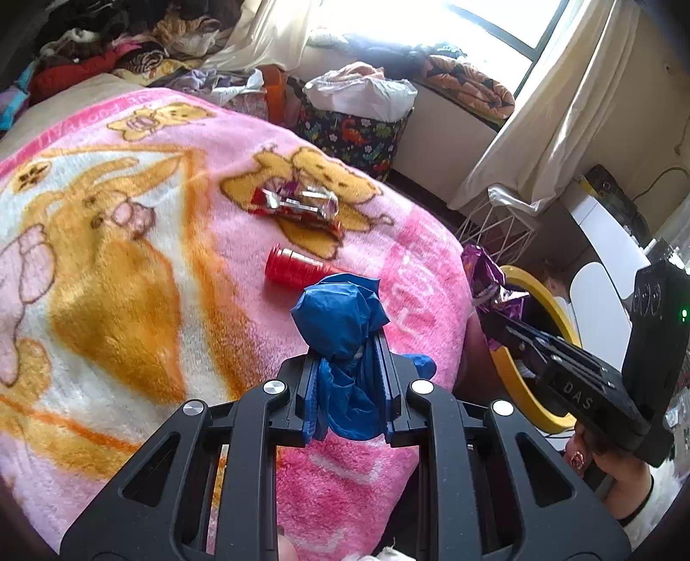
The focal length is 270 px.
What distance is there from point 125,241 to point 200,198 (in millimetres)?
97

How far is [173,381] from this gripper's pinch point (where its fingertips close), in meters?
0.115

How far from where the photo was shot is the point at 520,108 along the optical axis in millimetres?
838

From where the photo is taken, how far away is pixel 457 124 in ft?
3.826

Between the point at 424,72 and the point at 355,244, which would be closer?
the point at 355,244

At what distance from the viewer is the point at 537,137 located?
0.886m

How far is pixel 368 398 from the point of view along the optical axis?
97 mm

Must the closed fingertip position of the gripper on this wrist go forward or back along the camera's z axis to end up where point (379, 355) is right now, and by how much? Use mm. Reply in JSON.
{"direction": "back", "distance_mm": 34}

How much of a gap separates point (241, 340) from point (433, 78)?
59.79 inches

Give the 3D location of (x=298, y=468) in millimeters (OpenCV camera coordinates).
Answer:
(-30, 125, 137)

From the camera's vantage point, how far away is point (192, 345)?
15.5 cm

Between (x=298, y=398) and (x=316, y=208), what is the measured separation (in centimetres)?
24.9

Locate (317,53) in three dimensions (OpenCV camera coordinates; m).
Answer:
(-0.169, -1.353, 1.203)

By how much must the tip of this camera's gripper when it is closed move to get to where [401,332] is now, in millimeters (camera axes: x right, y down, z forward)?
(54, 20, 114)

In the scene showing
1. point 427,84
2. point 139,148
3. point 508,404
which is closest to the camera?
point 508,404

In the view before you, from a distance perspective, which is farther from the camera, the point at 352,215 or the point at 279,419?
the point at 352,215

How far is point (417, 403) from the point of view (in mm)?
72

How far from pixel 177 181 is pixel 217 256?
137 mm

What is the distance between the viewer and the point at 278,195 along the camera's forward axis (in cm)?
28.1

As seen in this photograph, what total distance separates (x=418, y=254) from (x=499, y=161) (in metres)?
1.107

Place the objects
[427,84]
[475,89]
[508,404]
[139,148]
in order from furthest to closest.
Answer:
[427,84]
[475,89]
[139,148]
[508,404]

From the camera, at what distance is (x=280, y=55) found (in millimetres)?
1159

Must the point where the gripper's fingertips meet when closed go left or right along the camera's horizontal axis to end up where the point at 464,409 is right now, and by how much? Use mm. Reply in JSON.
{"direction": "right", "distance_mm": 37}

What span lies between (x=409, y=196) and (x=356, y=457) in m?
1.567

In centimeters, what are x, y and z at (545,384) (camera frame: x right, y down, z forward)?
(11.1, 6.1, 10.6)

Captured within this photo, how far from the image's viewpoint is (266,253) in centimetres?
24.1
